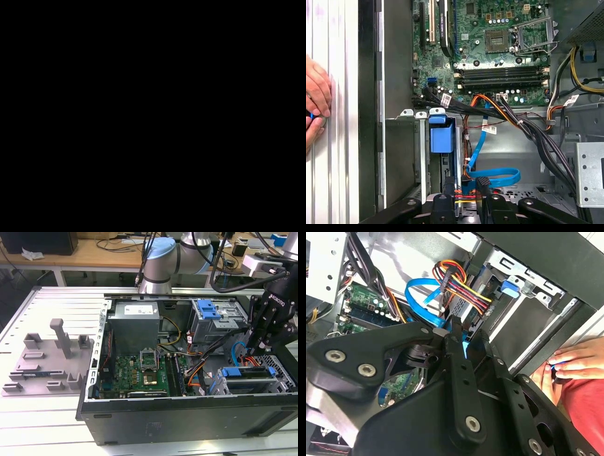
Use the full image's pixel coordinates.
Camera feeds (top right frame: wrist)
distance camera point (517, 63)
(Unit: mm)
About 328 mm.
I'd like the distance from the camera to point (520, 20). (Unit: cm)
About 32.9 cm.
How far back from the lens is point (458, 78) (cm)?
About 33.6 cm.
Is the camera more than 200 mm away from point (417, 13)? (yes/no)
Yes.
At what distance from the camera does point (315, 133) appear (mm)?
About 365 mm.
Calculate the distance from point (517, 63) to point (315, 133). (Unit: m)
About 0.413 m.
